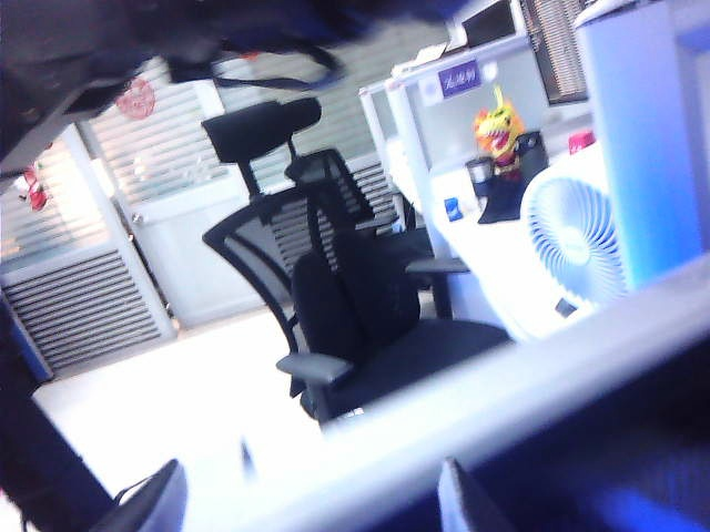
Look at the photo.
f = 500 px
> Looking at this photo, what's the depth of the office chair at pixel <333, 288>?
Its depth is about 1.47 m.
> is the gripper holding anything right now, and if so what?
no, nothing between the fingers
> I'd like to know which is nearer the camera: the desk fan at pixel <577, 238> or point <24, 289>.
The desk fan at pixel <577, 238> is closest.
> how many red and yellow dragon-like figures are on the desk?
one
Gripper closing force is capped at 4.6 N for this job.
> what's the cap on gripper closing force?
The closing force is capped at 4.6 N.
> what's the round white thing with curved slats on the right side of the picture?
a fan
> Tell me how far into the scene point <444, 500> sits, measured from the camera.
Approximately 0.10 m.
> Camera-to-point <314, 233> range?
About 1.62 m from the camera.
